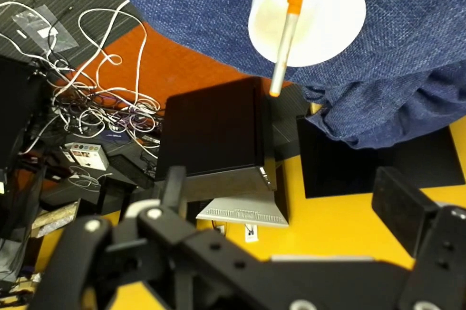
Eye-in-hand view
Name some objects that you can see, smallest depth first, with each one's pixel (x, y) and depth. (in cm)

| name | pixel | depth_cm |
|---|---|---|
| black flat panel | [330, 167] | 131.4 |
| black computer case | [222, 135] | 137.0 |
| white cable | [84, 174] | 232.2 |

